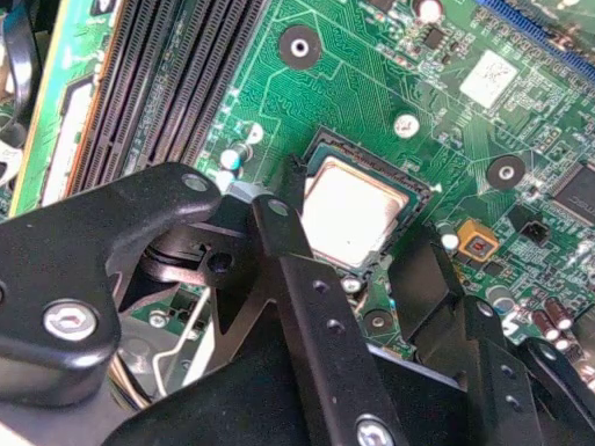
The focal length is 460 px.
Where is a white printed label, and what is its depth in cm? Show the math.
Location: (493, 72)
Endpoints: (474, 69), (504, 91)
Apparent span = √((504 - 474)² + (91 - 69)²) = 37 px
Real span ≈ 1.1 cm
Depth = focal length × real span / apparent span = 460 × 1.1 / 37 = 13.7 cm
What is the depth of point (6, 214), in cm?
16.1
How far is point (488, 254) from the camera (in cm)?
15.6
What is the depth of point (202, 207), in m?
0.098
